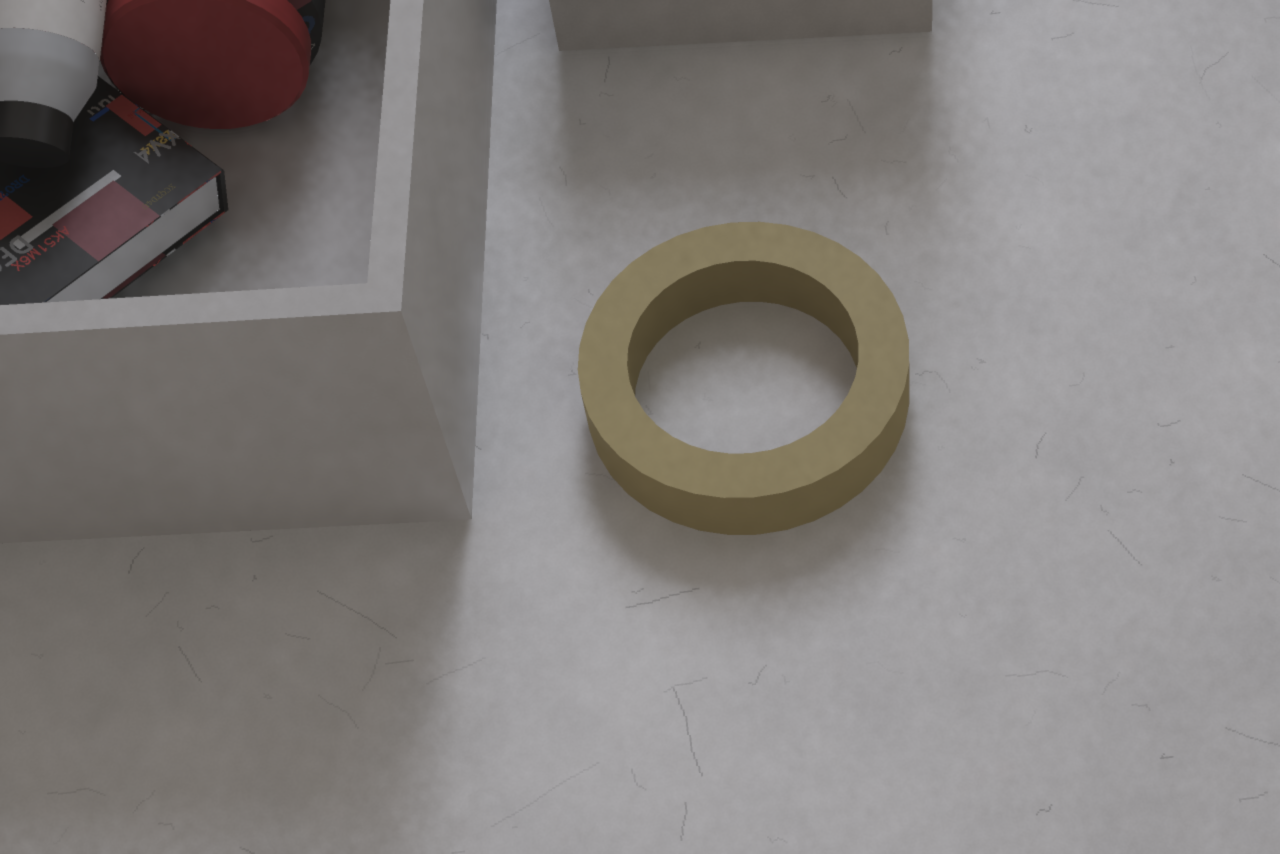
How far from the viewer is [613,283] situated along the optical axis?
2.462 ft

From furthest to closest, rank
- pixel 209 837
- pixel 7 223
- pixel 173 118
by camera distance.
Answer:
pixel 173 118 → pixel 7 223 → pixel 209 837

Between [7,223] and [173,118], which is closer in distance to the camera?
[7,223]

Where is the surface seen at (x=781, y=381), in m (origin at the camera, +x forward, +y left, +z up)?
(0.751, -0.048, 0.015)

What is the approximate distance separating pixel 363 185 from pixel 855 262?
7.40 inches

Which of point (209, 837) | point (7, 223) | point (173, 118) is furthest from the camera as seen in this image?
point (173, 118)

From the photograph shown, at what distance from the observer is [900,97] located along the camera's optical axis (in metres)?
0.811

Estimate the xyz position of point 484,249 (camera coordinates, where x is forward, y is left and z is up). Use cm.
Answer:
(79.3, 5.5, 6.3)

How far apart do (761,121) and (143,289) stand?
231mm

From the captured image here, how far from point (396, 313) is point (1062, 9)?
0.319 metres

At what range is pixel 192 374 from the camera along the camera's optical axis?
26.07 inches

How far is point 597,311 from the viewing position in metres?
0.745

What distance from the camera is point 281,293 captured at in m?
0.642

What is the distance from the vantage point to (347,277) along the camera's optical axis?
2.592ft

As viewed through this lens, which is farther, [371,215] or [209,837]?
[371,215]

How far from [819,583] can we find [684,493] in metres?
0.052

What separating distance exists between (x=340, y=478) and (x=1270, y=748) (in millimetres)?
298

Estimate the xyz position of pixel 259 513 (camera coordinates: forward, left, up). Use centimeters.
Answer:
(73.2, 12.5, -2.8)

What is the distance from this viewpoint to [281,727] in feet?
2.304

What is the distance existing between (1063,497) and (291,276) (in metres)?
0.281

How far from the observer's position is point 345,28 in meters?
0.854

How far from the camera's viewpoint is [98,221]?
76.7cm
